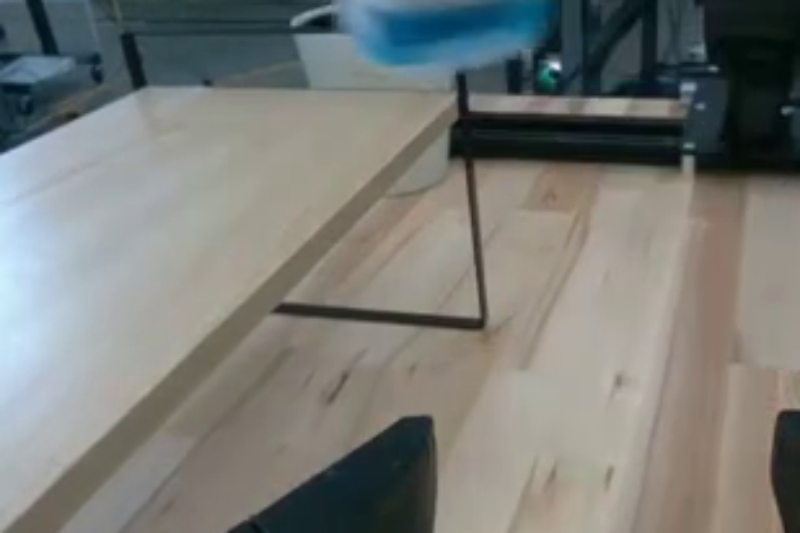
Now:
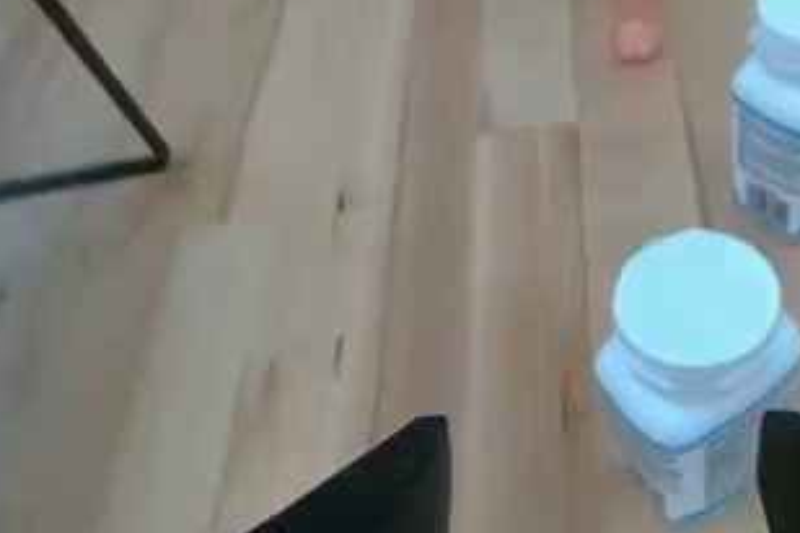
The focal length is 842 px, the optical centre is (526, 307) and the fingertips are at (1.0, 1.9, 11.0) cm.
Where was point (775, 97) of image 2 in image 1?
out of view
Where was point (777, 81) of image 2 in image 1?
out of view
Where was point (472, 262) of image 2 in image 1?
[720, 444]
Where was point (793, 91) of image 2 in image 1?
out of view
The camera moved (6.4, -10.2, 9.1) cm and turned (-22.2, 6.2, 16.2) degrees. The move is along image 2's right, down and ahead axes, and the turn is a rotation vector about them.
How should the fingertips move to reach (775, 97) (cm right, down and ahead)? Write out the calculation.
Same point in image 1: out of view, so can't triangulate
Depth by eye: about 26.2 cm
Right of the camera = (x - centre x) * depth / focal length = (775 - 526) * 26.2 / 842 = 7.7 cm
Down from the camera = (y - centre y) * depth / focal length = (97 - 307) * 26.2 / 842 = -6.5 cm
From the fingertips = (right, down, depth) - fingertips = (7.7, -6.5, 26.2) - (1.0, 1.9, 11.0) = (6.7, -8.4, 15.2) cm
Is that point where the fingertips would close? no
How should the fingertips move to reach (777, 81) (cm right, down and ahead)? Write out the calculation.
Same point in image 1: out of view, so can't triangulate
Depth by eye: about 26.2 cm
Right of the camera = (x - centre x) * depth / focal length = (777 - 526) * 26.2 / 842 = 7.8 cm
Down from the camera = (y - centre y) * depth / focal length = (81 - 307) * 26.2 / 842 = -7.0 cm
From the fingertips = (right, down, depth) - fingertips = (7.8, -7.0, 26.2) - (1.0, 1.9, 11.0) = (6.8, -8.9, 15.2) cm
Is that point where the fingertips would close? no
